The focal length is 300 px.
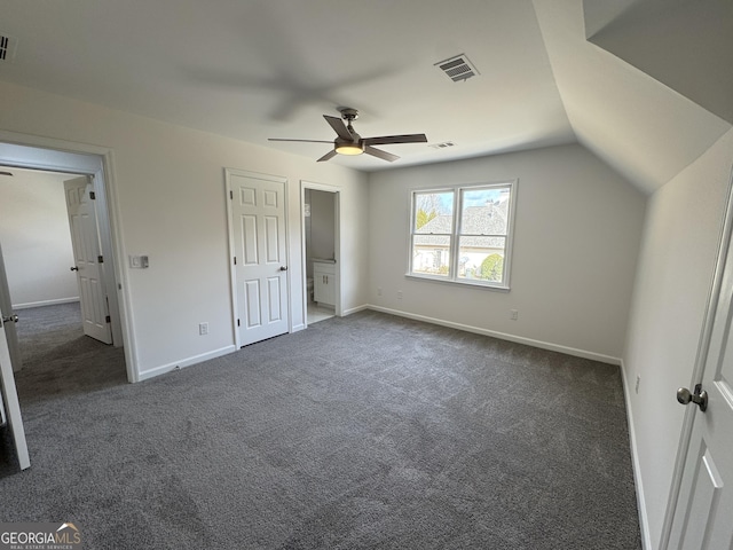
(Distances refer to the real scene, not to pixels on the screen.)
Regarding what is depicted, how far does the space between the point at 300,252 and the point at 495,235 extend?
9.08 feet

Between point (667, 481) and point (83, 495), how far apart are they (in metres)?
2.93

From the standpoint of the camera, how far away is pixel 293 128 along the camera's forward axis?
3.15 meters

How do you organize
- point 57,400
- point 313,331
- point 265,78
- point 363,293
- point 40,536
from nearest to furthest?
point 40,536 < point 265,78 < point 57,400 < point 313,331 < point 363,293

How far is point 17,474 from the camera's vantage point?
6.08 feet

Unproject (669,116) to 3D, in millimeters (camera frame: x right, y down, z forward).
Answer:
(1323, -693, 1331)

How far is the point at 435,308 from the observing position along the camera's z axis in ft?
16.0

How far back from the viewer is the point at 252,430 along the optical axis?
2.30 metres

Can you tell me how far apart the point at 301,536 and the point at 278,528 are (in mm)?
132

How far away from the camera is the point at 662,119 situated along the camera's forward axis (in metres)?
1.41

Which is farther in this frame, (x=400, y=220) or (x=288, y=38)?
(x=400, y=220)

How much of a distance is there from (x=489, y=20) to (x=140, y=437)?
3.39 meters

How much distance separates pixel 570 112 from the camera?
251cm

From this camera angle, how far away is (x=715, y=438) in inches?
36.8

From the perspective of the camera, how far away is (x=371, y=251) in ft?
18.2

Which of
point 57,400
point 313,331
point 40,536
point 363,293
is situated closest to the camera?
point 40,536

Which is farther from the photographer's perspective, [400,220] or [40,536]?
[400,220]

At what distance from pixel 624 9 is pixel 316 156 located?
3.71 m

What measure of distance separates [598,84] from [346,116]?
1.81 metres

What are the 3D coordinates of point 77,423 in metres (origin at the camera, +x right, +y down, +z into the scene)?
(-2.24, 1.15, 2.36)

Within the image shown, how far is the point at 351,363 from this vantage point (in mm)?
3438

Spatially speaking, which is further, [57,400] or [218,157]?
[218,157]

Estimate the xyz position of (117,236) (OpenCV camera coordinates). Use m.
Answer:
(-2.29, -0.35, 2.81)
